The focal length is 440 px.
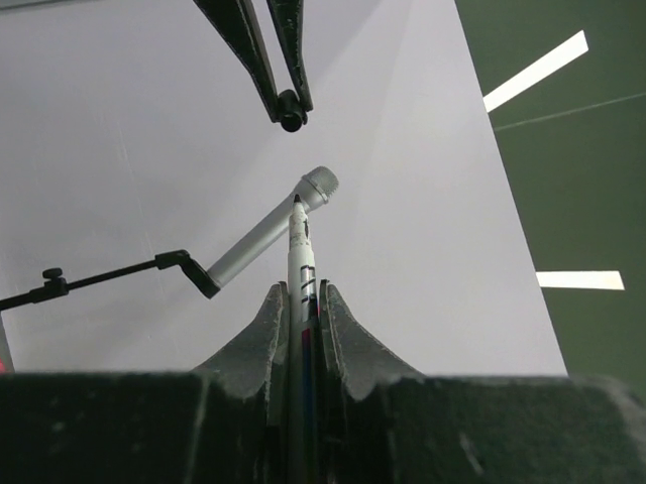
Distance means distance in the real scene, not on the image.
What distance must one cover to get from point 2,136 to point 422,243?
748 mm

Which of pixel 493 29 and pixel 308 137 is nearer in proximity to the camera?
pixel 308 137

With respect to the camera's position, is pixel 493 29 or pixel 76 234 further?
pixel 493 29

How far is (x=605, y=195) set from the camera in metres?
1.044

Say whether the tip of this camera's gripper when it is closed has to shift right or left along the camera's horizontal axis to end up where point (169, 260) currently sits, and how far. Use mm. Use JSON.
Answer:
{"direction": "left", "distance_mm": 189}

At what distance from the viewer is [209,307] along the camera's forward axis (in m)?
0.745

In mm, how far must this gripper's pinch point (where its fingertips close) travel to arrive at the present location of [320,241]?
640

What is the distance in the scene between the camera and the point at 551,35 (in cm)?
104.1

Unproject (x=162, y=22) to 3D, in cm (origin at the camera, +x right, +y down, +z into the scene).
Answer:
(-29.0, -39.6, 77.6)

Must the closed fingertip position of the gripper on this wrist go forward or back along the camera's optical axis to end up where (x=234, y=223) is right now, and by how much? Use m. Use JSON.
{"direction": "forward", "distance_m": 0.619}

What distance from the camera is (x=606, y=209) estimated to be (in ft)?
3.422

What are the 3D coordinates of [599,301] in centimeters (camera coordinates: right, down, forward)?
(64.4, 14.0, 102.8)

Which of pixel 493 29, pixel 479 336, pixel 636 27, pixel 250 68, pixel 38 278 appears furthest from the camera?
pixel 636 27

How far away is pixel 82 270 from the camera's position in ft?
2.326

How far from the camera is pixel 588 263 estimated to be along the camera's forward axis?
3.372ft

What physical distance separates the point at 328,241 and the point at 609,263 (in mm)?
709

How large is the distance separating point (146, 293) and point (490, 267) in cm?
63.3

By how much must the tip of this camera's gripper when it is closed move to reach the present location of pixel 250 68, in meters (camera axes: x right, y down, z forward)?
(-0.031, -0.104, 0.068)

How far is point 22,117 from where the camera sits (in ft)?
2.337

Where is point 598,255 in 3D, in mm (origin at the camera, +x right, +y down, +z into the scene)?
(644, 32, 1033)

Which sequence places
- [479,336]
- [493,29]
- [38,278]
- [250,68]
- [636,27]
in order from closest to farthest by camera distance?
[250,68]
[38,278]
[479,336]
[493,29]
[636,27]

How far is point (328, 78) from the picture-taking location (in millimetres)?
821

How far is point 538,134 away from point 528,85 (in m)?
0.118

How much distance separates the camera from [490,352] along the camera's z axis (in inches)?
32.84

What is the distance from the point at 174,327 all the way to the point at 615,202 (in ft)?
3.366

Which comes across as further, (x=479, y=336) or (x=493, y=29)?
(x=493, y=29)

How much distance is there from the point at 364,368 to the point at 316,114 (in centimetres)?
77.8
